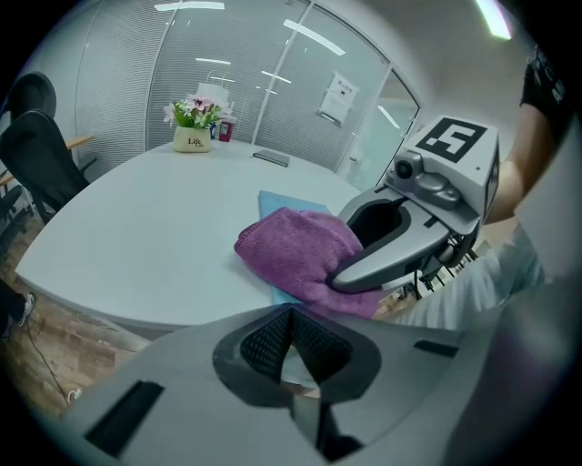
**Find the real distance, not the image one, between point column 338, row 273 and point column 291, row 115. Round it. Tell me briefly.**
Roughly 159 centimetres in a straight line.

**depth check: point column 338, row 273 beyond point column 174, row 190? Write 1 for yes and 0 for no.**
0

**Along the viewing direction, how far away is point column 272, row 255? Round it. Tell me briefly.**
Looks like 11 centimetres.

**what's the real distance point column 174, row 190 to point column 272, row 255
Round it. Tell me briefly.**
Roughly 21 centimetres.

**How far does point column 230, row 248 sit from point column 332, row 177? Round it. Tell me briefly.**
It comes to 77 centimetres.

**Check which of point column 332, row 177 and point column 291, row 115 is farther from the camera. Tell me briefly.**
The more distant is point column 291, row 115.

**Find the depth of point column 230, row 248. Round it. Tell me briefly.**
Its depth is about 14 centimetres.

